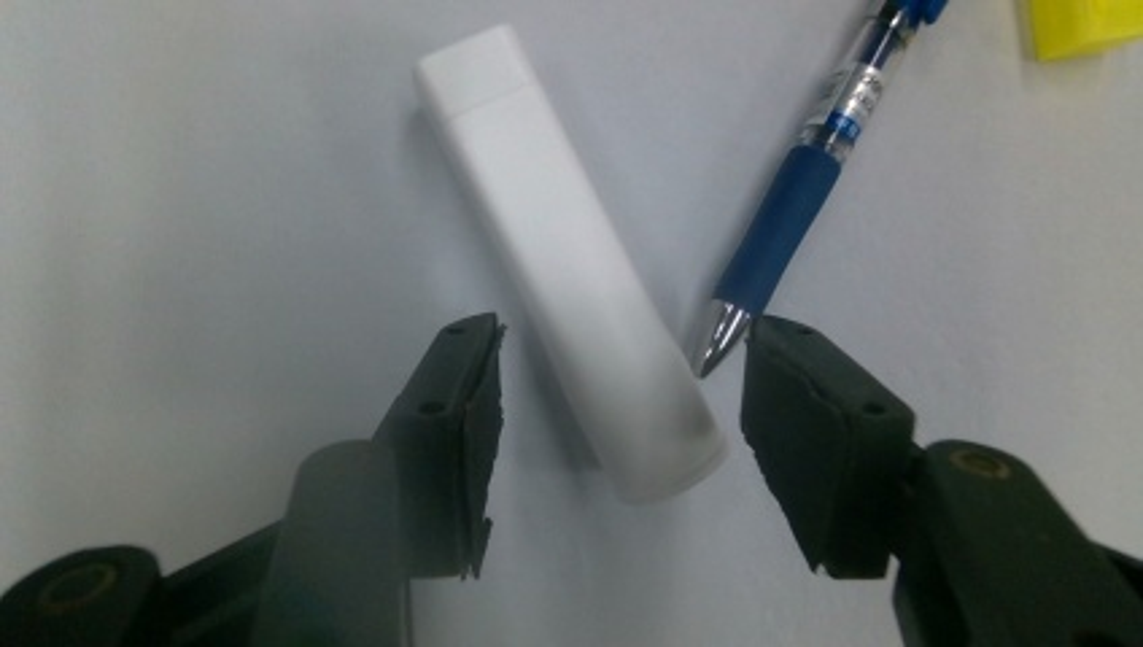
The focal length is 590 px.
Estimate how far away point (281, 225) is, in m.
0.117
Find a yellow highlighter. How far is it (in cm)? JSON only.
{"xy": [1082, 28], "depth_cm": 13.6}
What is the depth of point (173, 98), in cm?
11.3
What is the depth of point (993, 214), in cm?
14.5
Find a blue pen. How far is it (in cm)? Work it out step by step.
Location: (799, 190)
Endpoints: (782, 164), (828, 192)
Size in pixels = sqrt((828 - 782)^2 + (192 - 164)^2) = 54 px
True size: about 1.1 cm
Depth = focal length * true size / size in pixels = 590 * 1.1 / 54 = 12.0 cm
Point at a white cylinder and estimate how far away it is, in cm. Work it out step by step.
Location: (621, 367)
Endpoints: (458, 45), (680, 488)
Size in pixels = sqrt((680 - 458)^2 + (488 - 45)^2) = 496 px
True size: about 9.7 cm
Depth = focal length * true size / size in pixels = 590 * 9.7 / 496 = 11.5 cm
